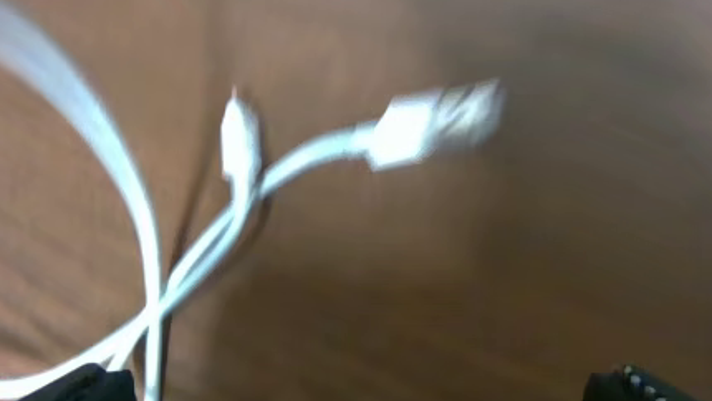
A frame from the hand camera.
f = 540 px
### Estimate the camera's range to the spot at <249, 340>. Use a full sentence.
The z-distance from the camera to the spot at <249, 340> is 0.132 meters.

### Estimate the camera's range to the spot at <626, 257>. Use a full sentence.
The z-distance from the camera to the spot at <626, 257> is 0.129 meters.

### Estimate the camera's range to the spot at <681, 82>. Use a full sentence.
The z-distance from the camera to the spot at <681, 82> is 0.144 meters.

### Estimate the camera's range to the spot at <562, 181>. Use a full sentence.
The z-distance from the camera to the spot at <562, 181> is 0.138 meters.

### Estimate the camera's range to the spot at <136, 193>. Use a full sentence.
The z-distance from the camera to the spot at <136, 193> is 0.152 meters.

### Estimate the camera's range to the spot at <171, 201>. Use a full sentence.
The z-distance from the camera to the spot at <171, 201> is 0.150 meters.

